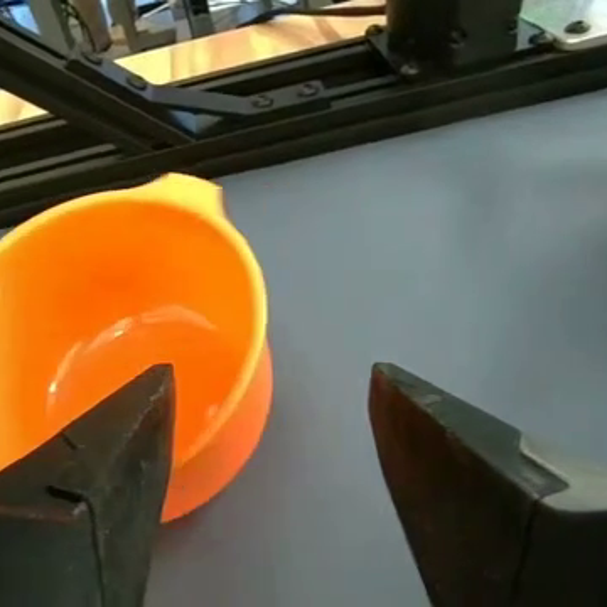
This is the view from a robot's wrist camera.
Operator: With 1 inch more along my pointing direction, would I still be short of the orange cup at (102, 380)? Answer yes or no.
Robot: yes
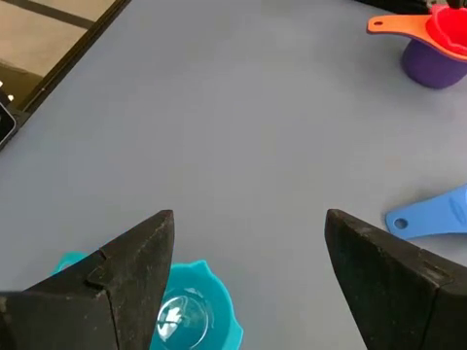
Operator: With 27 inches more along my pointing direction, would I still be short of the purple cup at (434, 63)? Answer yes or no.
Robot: no
